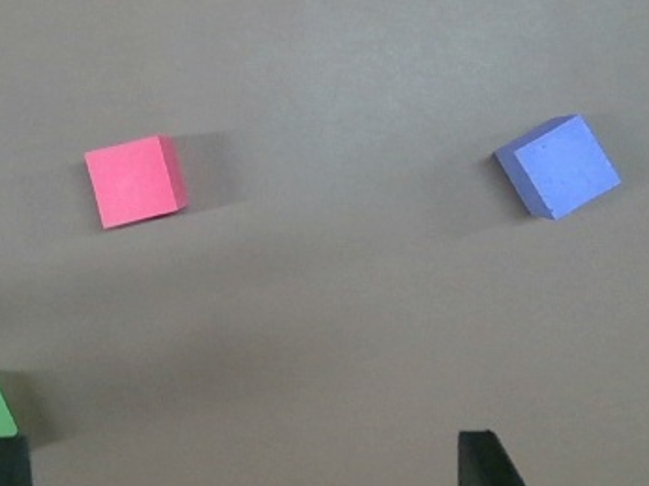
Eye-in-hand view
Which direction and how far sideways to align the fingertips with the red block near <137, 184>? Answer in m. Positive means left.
0.104
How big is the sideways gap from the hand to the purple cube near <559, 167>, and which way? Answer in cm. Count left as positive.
-21.4
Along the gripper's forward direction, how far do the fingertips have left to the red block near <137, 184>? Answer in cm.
39.0
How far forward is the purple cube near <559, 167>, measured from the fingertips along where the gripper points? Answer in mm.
386
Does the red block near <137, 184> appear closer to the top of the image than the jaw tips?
yes
